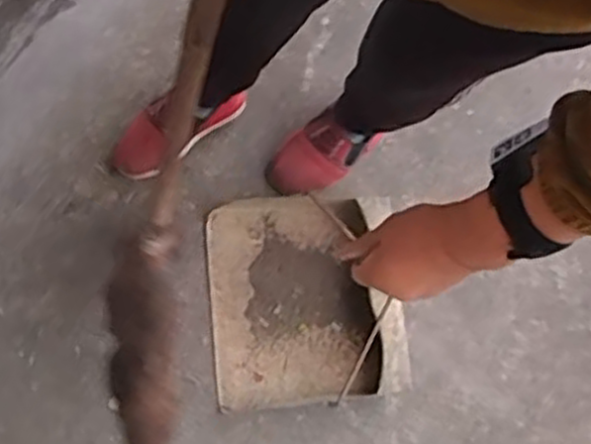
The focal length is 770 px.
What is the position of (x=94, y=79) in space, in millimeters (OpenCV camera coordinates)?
(-313, -221, 1193)

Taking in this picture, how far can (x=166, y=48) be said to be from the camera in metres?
1.217

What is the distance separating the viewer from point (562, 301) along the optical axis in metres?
1.305

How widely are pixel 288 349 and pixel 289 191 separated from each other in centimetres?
23.8

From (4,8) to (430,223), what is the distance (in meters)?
0.770

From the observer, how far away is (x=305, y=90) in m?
1.257

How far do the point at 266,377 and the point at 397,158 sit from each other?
40.6 centimetres

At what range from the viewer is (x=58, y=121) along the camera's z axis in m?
1.167

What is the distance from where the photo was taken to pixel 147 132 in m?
1.106

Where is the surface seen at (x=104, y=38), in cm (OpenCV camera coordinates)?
(-30.2, -29.0, 121.1)

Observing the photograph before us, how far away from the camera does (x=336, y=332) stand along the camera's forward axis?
1.164m

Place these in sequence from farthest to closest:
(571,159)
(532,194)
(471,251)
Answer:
(471,251) → (532,194) → (571,159)

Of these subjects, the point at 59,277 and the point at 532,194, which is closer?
the point at 532,194

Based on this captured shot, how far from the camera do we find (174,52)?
1.220 m

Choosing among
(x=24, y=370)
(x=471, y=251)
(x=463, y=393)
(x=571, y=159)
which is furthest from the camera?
(x=463, y=393)

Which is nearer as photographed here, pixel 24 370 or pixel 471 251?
pixel 471 251

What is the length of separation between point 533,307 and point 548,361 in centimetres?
9.3

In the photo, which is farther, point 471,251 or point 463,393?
point 463,393

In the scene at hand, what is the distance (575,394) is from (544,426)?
70 millimetres

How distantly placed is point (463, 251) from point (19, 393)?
30.81 inches

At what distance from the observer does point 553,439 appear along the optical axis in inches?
47.51

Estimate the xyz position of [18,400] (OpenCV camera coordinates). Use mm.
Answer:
(-393, 254, 1083)

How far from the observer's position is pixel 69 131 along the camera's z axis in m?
1.168
